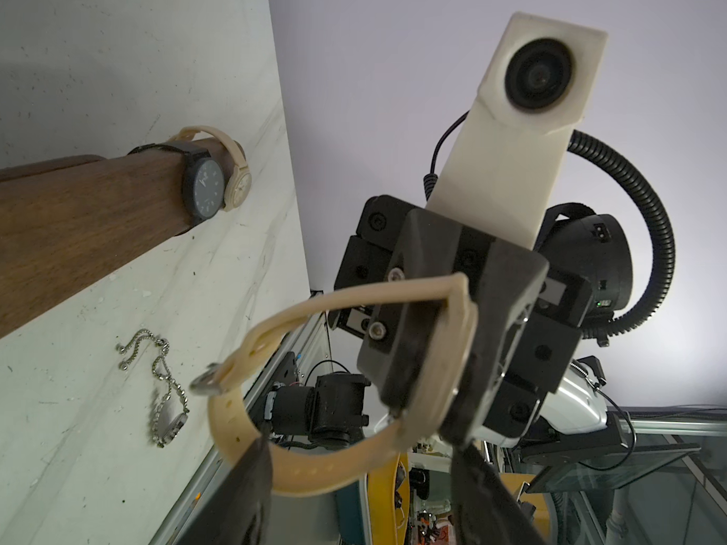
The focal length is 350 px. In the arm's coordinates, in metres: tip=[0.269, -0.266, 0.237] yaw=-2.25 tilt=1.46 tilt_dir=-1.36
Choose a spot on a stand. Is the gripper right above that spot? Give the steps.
Stand: pixel (7, 251)
Where the gripper would land: left of the image
Error right in the image: about -0.012 m, ignoring height (the point only appears right of the landing spot because of the viewpoint)
Error up in the image: about 0.062 m
Image right, in the arm's axes = (cos(yaw), sin(yaw)) = (cos(-2.25), sin(-2.25)) = (-0.628, -0.778)
Image up, in the arm's axes = (-sin(yaw), cos(yaw)) = (0.778, -0.628)
Move = error right * image right + error up * image up = -0.012 * (-0.628, -0.778) + 0.062 * (0.778, -0.628) = (0.056, -0.030) m
New position = tip + move = (0.269, -0.266) + (0.056, -0.030) = (0.325, -0.296) m
Length of the move = sqrt(0.056^2 + (-0.030)^2) = 0.064 m
Lined up (within 0.02 m)? 0.064 >= 0.02, so no
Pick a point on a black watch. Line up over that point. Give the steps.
Black watch: pixel (202, 185)
Where the gripper would land: left of the image
Error right in the image: about 0.074 m
Error up in the image: about 0.147 m
Image right, in the arm's axes = (cos(yaw), sin(yaw)) = (cos(-2.25), sin(-2.25)) = (-0.628, -0.778)
Image up, in the arm's axes = (-sin(yaw), cos(yaw)) = (0.778, -0.628)
Move = error right * image right + error up * image up = 0.074 * (-0.628, -0.778) + 0.147 * (0.778, -0.628) = (0.068, -0.150) m
New position = tip + move = (0.269, -0.266) + (0.068, -0.150) = (0.337, -0.416) m
Length of the move = sqrt(0.068^2 + (-0.150)^2) = 0.165 m
Already lined up (within 0.02 m)? 0.165 >= 0.02, so no
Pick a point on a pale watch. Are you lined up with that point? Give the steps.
Pale watch: pixel (239, 185)
Where the gripper would land: left of the image
Error right in the image: about 0.112 m
Error up in the image: about 0.172 m
Image right, in the arm's axes = (cos(yaw), sin(yaw)) = (cos(-2.25), sin(-2.25)) = (-0.628, -0.778)
Image up, in the arm's axes = (-sin(yaw), cos(yaw)) = (0.778, -0.628)
Move = error right * image right + error up * image up = 0.112 * (-0.628, -0.778) + 0.172 * (0.778, -0.628) = (0.063, -0.195) m
New position = tip + move = (0.269, -0.266) + (0.063, -0.195) = (0.332, -0.461) m
Length of the move = sqrt(0.063^2 + (-0.195)^2) = 0.205 m
Lined up (within 0.02 m)? 0.205 >= 0.02, so no
